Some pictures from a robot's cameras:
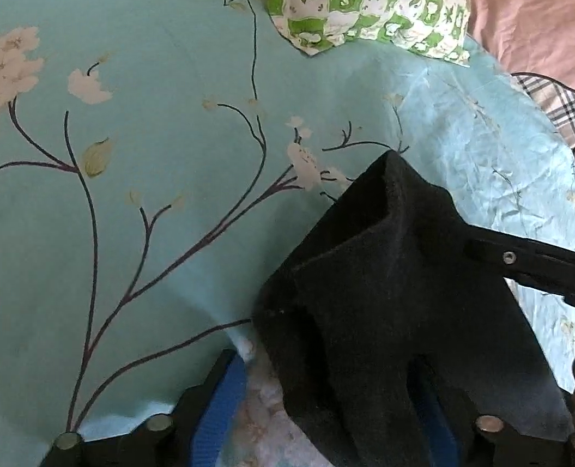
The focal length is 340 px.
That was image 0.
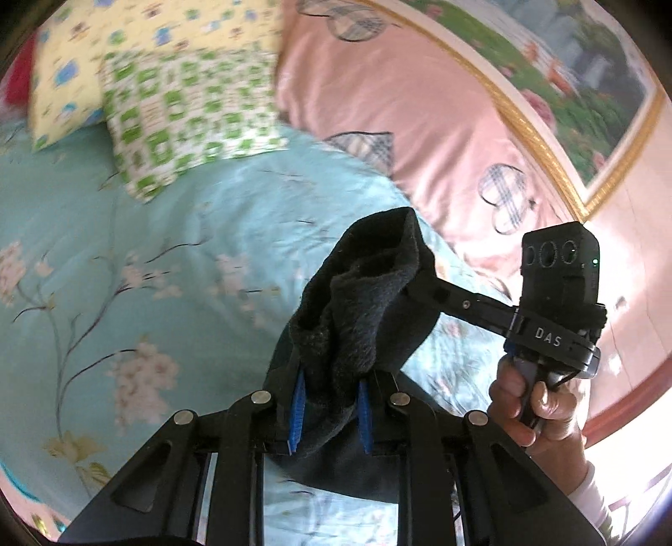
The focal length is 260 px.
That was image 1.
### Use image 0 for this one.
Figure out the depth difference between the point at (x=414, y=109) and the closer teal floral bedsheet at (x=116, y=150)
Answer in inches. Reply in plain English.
The distance from the camera to the point at (x=414, y=109) minus the distance to the teal floral bedsheet at (x=116, y=150) comes out to 5.8 inches.

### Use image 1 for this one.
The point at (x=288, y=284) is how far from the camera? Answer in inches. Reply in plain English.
The point at (x=288, y=284) is at a depth of 12.6 inches.

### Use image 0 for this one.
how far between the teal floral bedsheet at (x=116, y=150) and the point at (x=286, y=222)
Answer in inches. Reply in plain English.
The teal floral bedsheet at (x=116, y=150) and the point at (x=286, y=222) sit about 3.2 inches from each other.

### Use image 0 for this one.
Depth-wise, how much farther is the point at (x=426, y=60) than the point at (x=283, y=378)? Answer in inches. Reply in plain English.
Relative to the point at (x=283, y=378), the point at (x=426, y=60) is further back by 9.5 inches.

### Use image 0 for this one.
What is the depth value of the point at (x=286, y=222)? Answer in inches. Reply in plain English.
The camera is separated from the point at (x=286, y=222) by 5.8 inches.

